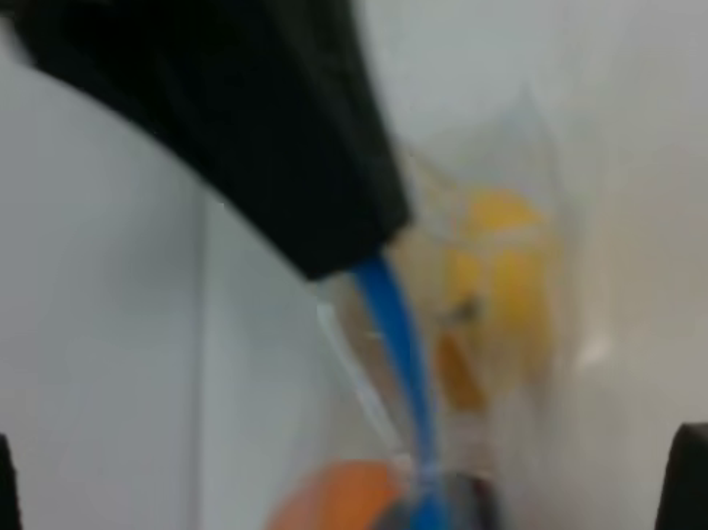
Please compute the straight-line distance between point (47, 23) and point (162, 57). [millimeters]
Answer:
22 millimeters
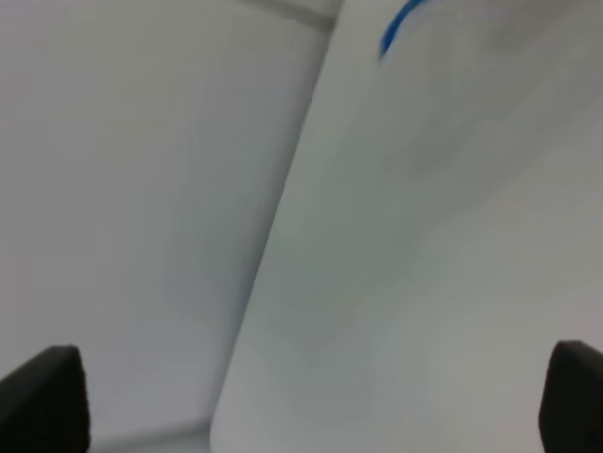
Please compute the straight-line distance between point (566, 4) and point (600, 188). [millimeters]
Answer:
99 millimeters
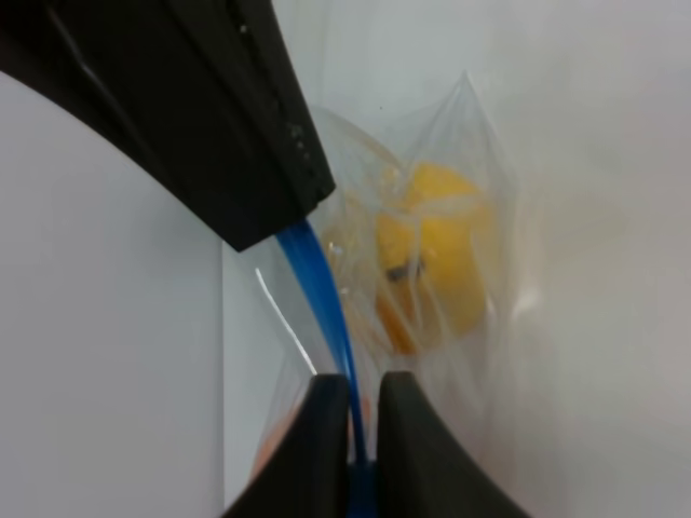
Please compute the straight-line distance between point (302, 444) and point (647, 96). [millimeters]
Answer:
165 millimeters
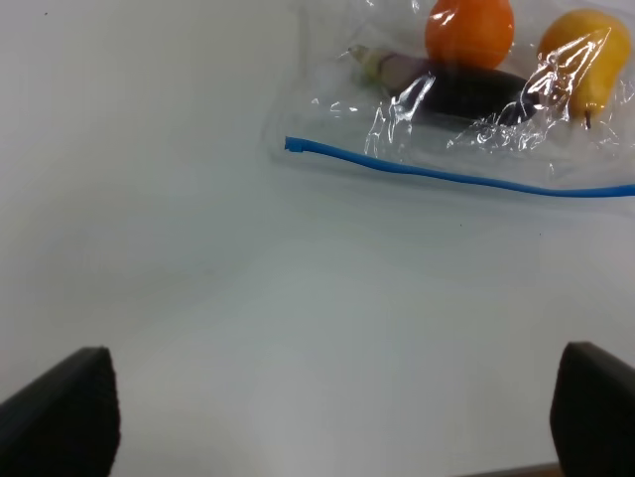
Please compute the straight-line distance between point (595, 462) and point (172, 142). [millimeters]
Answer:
302 millimeters
